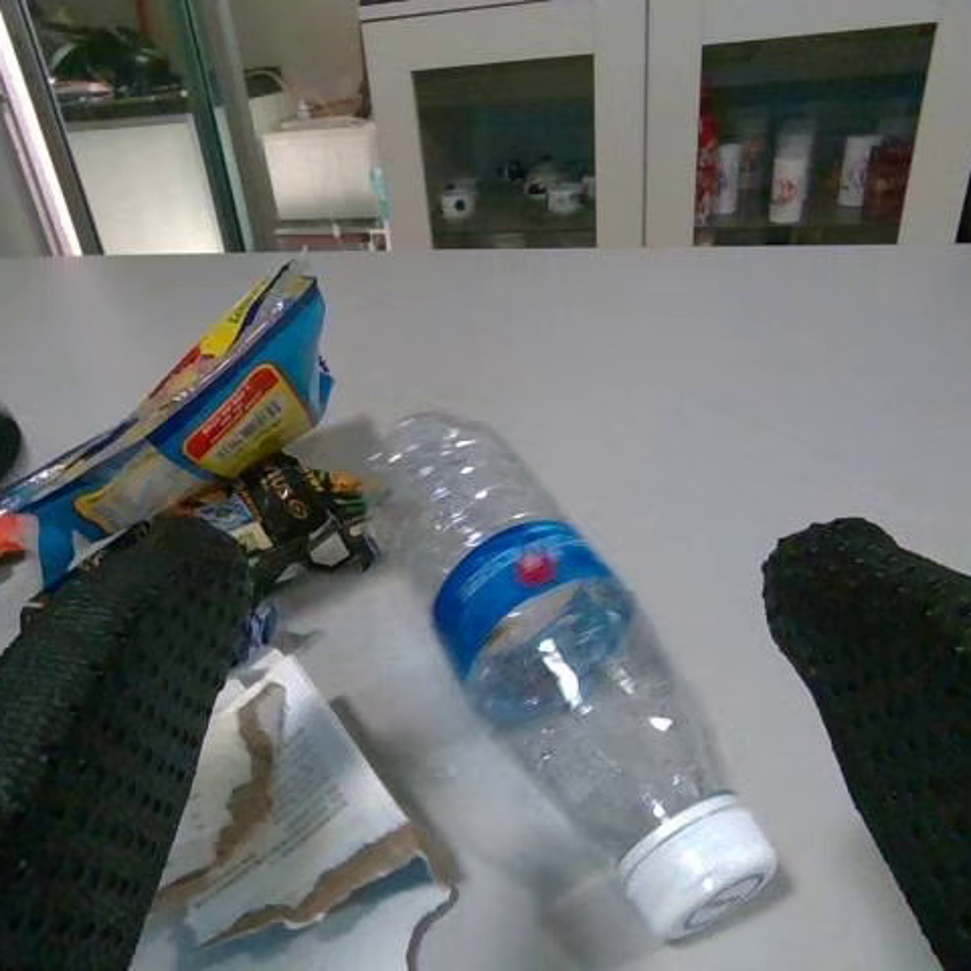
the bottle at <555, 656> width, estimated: 4.8 centimetres
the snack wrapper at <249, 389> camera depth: 25.4 centimetres
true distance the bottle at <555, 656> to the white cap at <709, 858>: 5.6 centimetres
